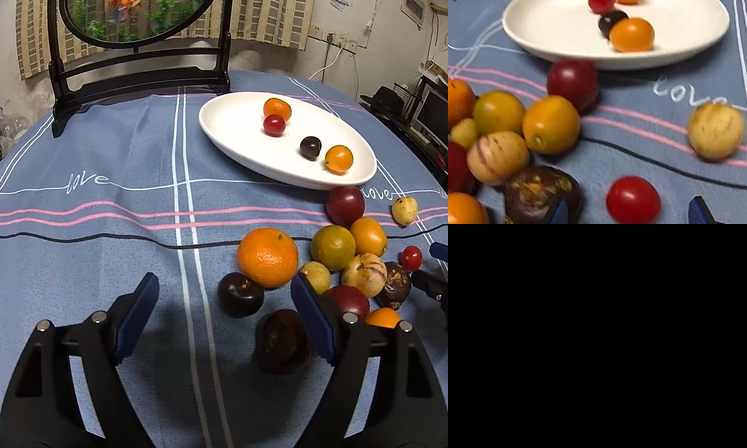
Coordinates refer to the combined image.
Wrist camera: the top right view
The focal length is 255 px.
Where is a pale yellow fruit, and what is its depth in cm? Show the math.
Pixel: (716, 130)
Edge pixels: (715, 102), (715, 161)
Apparent span = 161 - 102 = 59 px
Physical span ≈ 3.8 cm
Distance = focal length * physical span / apparent span = 255 * 3.8 / 59 = 16.4 cm
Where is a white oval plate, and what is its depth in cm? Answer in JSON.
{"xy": [550, 29], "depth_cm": 26.3}
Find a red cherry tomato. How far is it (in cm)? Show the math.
Pixel: (633, 202)
Edge pixels: (610, 187), (657, 218)
Apparent span = sqrt((657 - 610)^2 + (218 - 187)^2) = 56 px
Physical span ≈ 3.0 cm
Distance = focal length * physical span / apparent span = 255 * 3.0 / 56 = 13.7 cm
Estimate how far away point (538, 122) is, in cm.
14.5
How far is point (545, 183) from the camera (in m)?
0.13
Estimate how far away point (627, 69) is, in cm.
20.0
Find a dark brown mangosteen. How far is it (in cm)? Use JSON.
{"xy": [540, 192], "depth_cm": 12.8}
